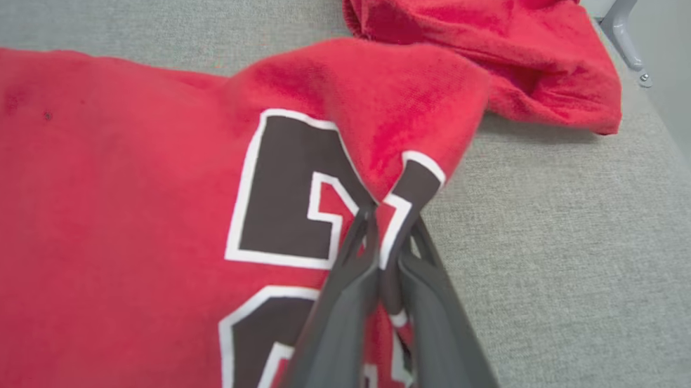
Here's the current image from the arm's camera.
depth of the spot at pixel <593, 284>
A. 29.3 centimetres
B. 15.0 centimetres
B. 15.0 centimetres
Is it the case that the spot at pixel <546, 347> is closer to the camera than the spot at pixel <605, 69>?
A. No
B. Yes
B. Yes
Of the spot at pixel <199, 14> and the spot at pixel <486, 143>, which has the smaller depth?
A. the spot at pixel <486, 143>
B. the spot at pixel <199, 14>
A. the spot at pixel <486, 143>
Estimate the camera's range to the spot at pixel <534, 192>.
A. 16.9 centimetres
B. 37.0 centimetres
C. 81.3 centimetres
A. 16.9 centimetres
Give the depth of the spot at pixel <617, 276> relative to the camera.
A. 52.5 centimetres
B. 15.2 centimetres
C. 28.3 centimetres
B. 15.2 centimetres
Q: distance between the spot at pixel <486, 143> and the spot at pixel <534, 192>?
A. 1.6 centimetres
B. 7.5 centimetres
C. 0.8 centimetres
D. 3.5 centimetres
D. 3.5 centimetres
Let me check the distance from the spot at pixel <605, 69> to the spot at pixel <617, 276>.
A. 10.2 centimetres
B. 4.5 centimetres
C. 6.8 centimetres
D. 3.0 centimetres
A. 10.2 centimetres
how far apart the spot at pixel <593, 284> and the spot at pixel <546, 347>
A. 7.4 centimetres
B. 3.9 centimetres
B. 3.9 centimetres
